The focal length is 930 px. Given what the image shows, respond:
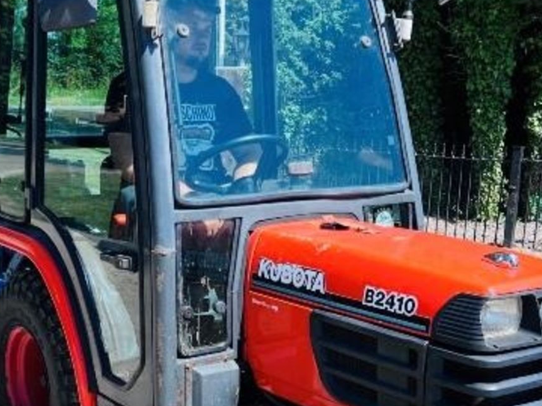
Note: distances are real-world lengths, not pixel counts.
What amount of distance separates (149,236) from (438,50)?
35.4ft

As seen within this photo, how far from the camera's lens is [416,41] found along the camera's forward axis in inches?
529

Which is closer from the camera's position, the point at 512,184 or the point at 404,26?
the point at 404,26

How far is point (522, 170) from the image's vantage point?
44.3ft

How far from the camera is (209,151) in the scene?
3428 mm

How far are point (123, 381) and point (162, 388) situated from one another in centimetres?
31

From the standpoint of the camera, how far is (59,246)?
158 inches

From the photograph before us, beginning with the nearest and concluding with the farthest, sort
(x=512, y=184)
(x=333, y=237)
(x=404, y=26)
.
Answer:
(x=333, y=237) < (x=404, y=26) < (x=512, y=184)

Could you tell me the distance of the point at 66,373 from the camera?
401 centimetres

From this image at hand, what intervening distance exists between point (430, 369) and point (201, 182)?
3.55ft

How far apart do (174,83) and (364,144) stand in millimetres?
867

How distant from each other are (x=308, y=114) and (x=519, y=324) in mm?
1244

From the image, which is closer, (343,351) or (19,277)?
(343,351)

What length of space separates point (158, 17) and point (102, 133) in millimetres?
613

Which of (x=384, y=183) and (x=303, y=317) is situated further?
(x=384, y=183)

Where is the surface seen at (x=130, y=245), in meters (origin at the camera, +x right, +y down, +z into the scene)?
(-0.53, 0.16, 3.51)

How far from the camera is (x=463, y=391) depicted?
2.75m

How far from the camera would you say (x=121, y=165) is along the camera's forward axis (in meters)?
3.54

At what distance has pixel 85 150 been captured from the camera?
3869 mm

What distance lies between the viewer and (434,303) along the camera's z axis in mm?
2872

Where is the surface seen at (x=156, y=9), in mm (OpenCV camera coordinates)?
(-396, -663, 3291)

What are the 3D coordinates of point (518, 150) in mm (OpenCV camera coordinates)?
(2978, -624, 11384)

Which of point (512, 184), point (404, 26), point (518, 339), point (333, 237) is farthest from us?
point (512, 184)
